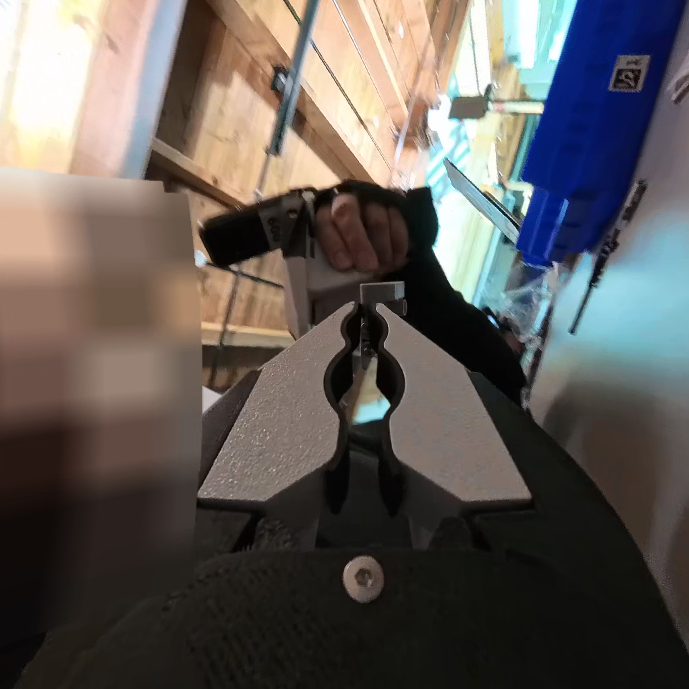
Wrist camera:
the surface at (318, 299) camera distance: 23.2 cm
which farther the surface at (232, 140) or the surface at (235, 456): the surface at (232, 140)
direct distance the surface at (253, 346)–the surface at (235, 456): 406.0 cm
